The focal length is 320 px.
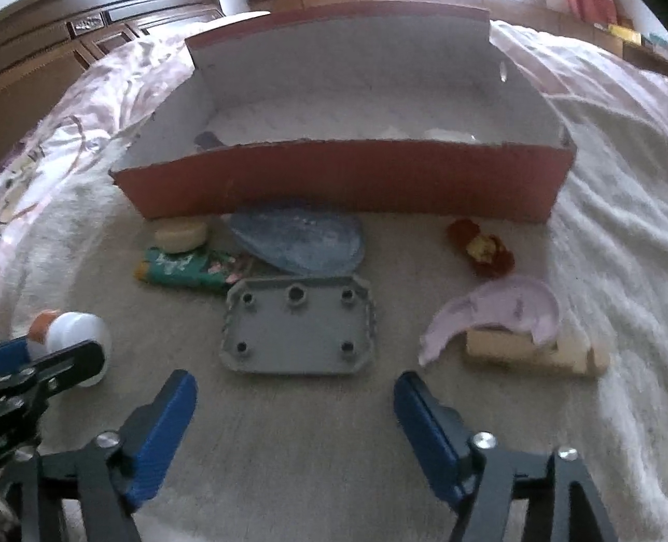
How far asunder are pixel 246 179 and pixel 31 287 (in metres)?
0.210

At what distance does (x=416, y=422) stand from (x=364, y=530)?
0.166ft

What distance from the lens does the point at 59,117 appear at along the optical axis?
0.385m

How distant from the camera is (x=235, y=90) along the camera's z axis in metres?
0.272

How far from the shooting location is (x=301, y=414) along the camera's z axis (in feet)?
0.389

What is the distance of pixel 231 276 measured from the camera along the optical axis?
0.492 ft

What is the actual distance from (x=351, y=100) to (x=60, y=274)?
0.291 meters

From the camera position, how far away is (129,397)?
128 mm

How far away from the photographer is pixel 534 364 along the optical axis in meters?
0.108

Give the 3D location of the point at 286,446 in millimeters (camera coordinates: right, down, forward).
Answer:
(-18, 70, 111)

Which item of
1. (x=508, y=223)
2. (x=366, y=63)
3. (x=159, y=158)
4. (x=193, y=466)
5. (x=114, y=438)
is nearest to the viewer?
(x=114, y=438)

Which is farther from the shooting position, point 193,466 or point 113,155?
point 113,155

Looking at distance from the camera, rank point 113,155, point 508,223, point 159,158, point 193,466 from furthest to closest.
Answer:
point 113,155 > point 159,158 > point 508,223 > point 193,466

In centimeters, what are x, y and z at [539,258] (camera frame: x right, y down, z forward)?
(11.1, -0.8, 14.4)

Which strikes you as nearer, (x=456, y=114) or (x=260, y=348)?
(x=260, y=348)

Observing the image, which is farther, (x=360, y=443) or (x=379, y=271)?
(x=379, y=271)

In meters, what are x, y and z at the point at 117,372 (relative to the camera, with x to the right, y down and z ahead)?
(-0.117, 0.055, 0.137)

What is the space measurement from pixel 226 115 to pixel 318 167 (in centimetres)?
18.9

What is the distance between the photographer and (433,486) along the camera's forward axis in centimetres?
7.0

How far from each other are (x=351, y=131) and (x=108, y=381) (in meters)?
0.231

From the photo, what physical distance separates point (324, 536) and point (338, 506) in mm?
14

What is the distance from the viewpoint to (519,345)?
112 millimetres

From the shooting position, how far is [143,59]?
509 millimetres
